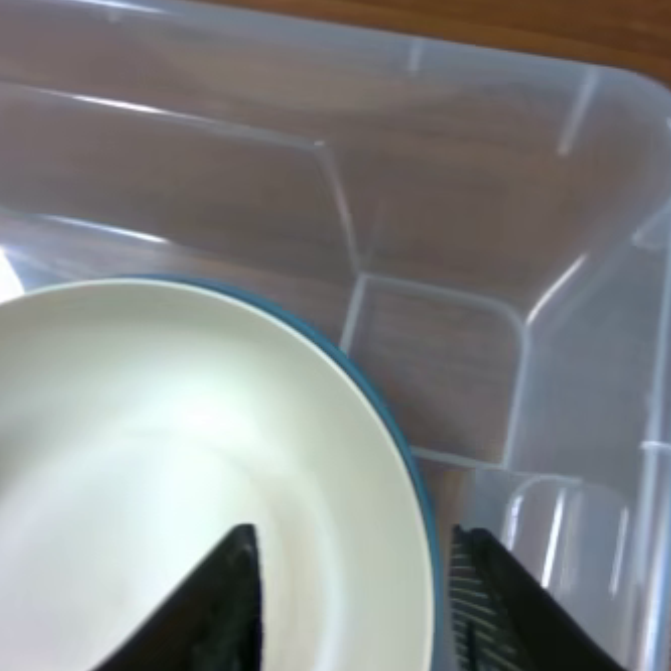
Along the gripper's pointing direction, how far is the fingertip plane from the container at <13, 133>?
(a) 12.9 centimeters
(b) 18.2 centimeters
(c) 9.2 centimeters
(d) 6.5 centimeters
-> (b) 18.2 centimeters
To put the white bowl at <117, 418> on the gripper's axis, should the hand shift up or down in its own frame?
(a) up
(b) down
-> (b) down
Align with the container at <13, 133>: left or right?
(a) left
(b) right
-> (a) left
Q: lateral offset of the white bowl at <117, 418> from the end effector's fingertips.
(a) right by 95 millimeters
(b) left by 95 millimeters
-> (b) left by 95 millimeters
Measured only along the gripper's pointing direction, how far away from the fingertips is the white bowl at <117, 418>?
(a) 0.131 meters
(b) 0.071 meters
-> (a) 0.131 meters
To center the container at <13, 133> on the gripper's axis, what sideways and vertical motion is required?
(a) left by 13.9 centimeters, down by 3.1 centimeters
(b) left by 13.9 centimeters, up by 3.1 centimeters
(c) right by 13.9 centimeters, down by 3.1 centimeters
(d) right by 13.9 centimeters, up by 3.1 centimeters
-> (b) left by 13.9 centimeters, up by 3.1 centimeters
